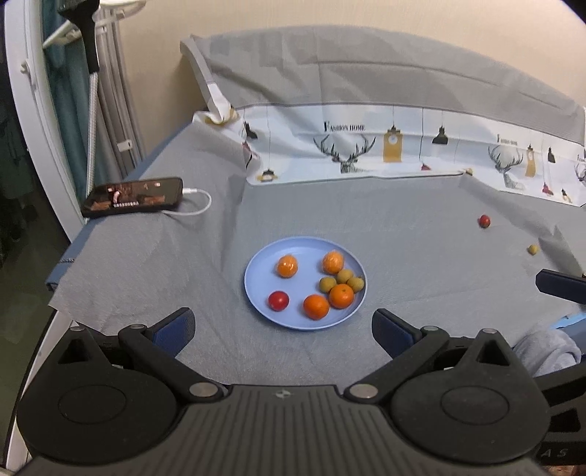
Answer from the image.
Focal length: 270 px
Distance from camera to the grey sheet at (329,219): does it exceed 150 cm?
no
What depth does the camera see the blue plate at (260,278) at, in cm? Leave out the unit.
46.0
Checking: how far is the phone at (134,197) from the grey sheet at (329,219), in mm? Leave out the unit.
406
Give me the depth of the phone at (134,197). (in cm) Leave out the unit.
36.1
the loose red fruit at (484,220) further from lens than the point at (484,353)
yes
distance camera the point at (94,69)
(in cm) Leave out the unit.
50.1
